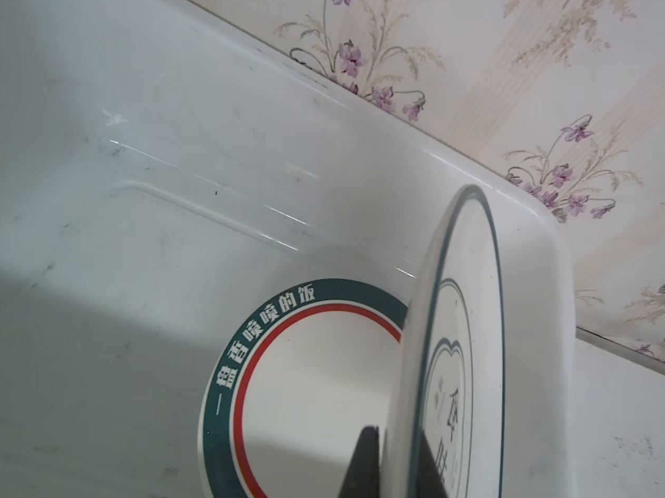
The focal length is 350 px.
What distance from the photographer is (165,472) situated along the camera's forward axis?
0.27m

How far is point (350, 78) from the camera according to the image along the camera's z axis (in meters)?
0.29

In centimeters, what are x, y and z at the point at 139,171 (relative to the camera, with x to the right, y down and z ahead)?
(-16.8, -6.5, 35.1)

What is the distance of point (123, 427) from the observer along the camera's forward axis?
10.73 inches

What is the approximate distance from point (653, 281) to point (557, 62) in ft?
0.97

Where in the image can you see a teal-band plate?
[278, 398]

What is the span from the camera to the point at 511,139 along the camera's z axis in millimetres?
284

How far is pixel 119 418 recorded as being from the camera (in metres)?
0.27

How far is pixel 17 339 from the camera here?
28.1 cm

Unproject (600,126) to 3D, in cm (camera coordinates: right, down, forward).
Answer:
(21.8, -9.4, 25.3)

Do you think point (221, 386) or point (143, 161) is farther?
point (143, 161)

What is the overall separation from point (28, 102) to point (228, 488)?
280 mm

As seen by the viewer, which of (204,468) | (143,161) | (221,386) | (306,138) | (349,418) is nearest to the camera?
(204,468)

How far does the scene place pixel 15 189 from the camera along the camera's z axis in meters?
0.31

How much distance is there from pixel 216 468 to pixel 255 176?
8.63 inches

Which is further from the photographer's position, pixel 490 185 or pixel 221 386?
pixel 490 185

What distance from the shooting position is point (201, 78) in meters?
0.27

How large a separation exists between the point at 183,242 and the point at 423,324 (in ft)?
0.96
